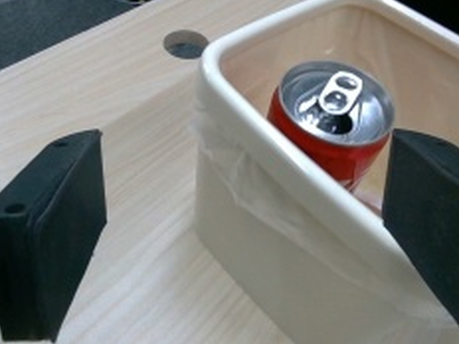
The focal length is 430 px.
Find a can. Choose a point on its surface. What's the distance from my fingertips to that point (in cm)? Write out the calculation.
Where the fingertips would meet: pixel (250, 157), depth ≈ 11.4 cm
Can: pixel (331, 105), depth ≈ 19.6 cm
Ahead = object depth − fingertip depth = 19.6 − 11.4 = 8.2 cm
Right of the fingertips ≈ 4.4 cm
Down from the fingertips ≈ -1.8 cm
Straight-line distance = √(ahead² + right² + down²) = √(8.2² + 4.4² + (-1.8)²) = 9.5 cm
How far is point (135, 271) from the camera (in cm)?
28.9
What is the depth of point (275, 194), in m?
0.19
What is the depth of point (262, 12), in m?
0.51
